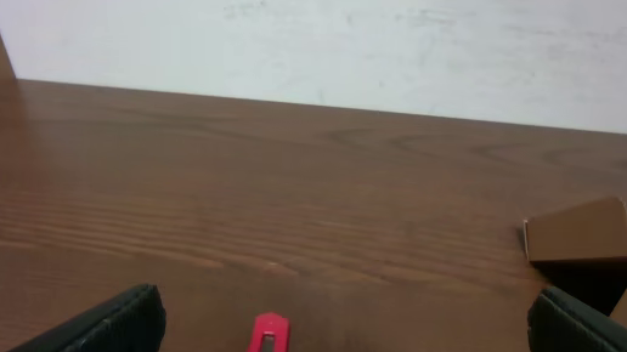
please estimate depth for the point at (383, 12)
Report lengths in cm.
51.6
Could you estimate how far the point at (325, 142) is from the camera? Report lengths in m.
0.516
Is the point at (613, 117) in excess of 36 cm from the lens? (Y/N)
Y
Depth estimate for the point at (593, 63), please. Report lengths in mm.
509
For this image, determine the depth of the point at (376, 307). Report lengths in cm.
29.9
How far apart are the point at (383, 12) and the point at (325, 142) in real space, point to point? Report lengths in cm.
19.1
